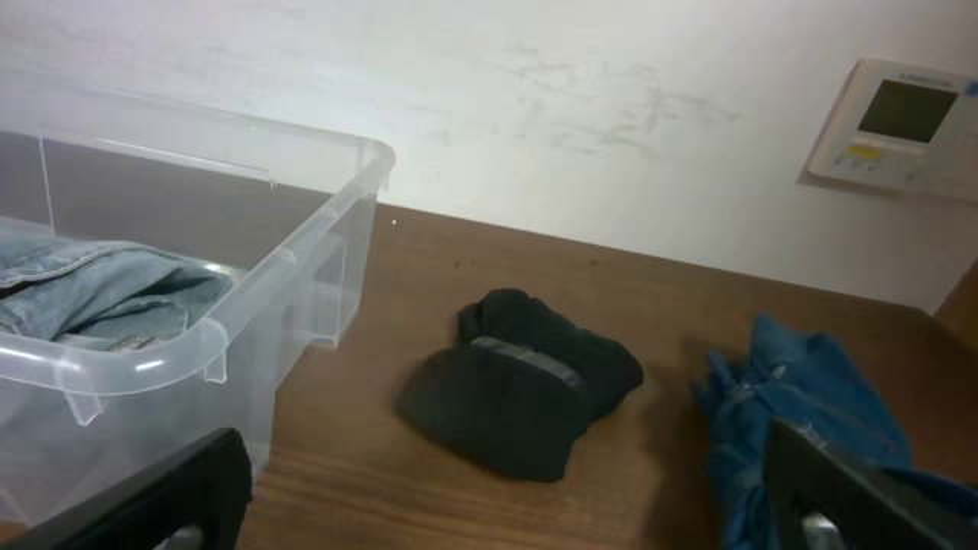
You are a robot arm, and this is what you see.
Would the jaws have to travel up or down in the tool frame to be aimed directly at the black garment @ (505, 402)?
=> down
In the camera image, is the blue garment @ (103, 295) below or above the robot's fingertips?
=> above
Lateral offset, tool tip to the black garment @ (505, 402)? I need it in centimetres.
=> 1 cm to the right
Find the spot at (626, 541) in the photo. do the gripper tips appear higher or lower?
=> higher
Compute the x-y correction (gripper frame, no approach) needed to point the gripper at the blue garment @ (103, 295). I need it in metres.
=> 0.26 m to the left, then 0.08 m down
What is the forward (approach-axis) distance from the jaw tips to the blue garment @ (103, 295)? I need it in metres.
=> 0.22 m
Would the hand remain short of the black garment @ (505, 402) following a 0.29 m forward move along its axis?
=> no
